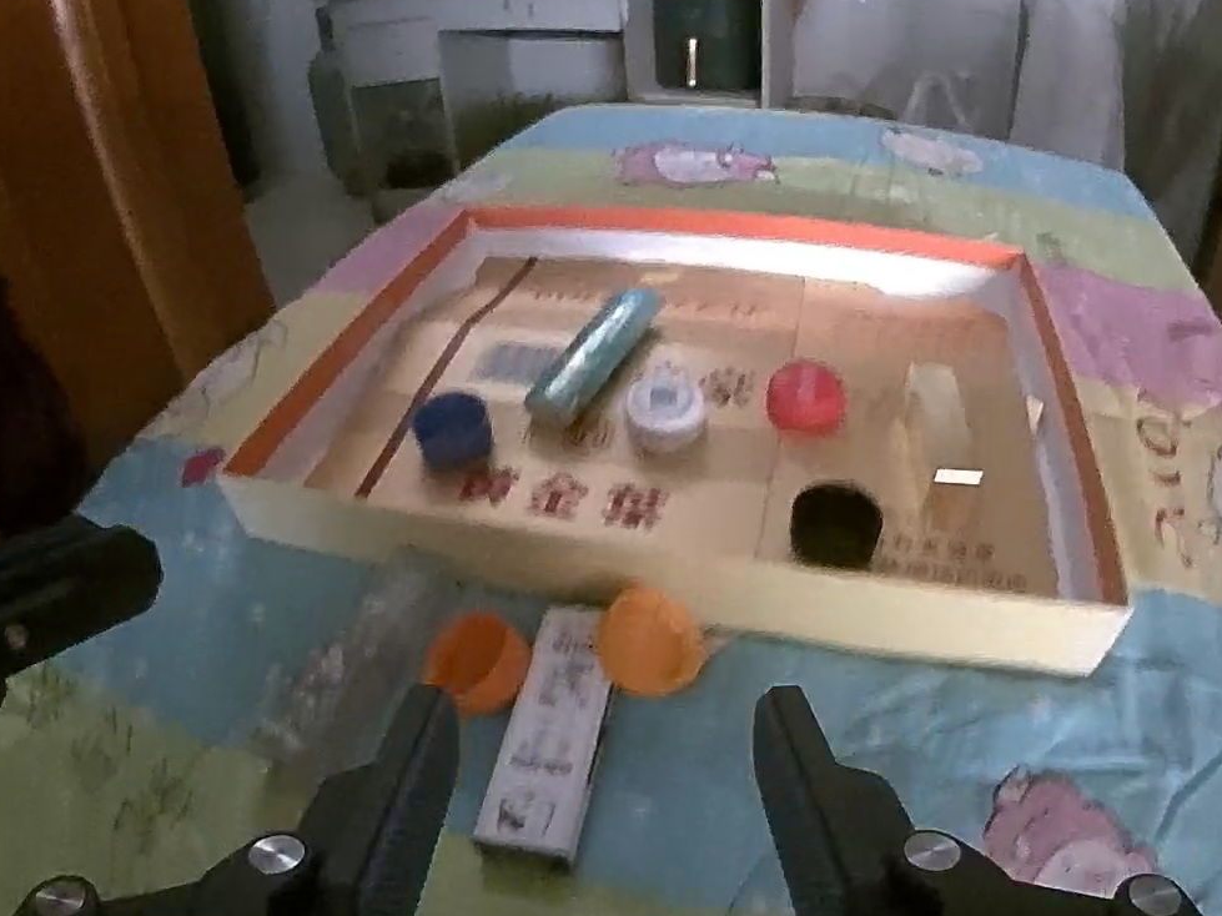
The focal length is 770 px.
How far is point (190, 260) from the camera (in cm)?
34.2
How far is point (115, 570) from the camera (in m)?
0.13
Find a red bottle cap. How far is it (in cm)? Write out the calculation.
Location: (801, 396)
Endpoints: (767, 397), (845, 397)
Apparent size = 845 - 767 = 78 px
Actual size: about 3.0 cm
Depth = focal length * actual size / apparent size = 770 * 3.0 / 78 = 29.6 cm
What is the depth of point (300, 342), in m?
0.37
